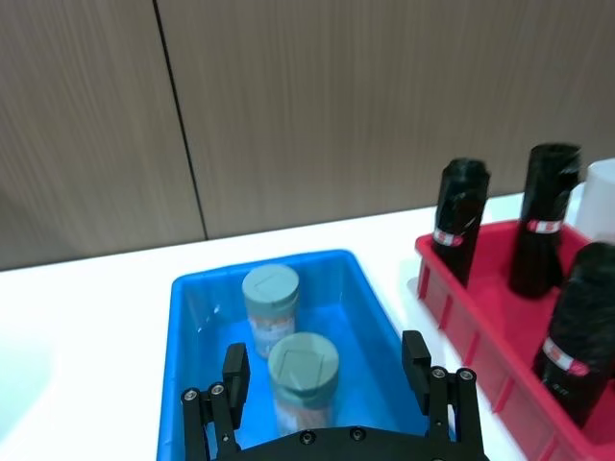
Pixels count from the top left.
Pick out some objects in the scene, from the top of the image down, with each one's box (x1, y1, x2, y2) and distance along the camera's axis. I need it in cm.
black bottle: [508, 143, 580, 298], 34.6 cm
black bottle: [432, 158, 490, 286], 33.0 cm
red plastic basket: [416, 221, 615, 461], 29.3 cm
black bottle: [533, 242, 615, 426], 23.2 cm
blue plastic tray: [158, 251, 427, 461], 37.5 cm
white cylindrical container: [242, 264, 299, 358], 31.6 cm
white cylindrical container: [268, 332, 339, 436], 25.0 cm

